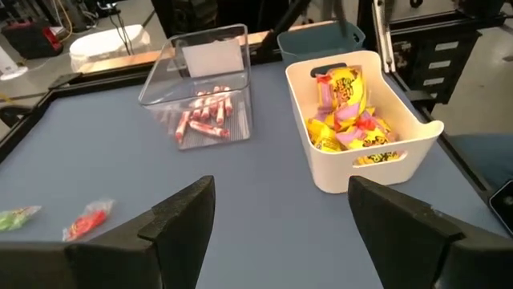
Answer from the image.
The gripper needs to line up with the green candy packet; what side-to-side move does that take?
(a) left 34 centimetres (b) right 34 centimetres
a
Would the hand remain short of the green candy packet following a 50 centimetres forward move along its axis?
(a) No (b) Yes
a
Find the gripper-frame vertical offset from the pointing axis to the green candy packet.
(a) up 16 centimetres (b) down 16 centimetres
b
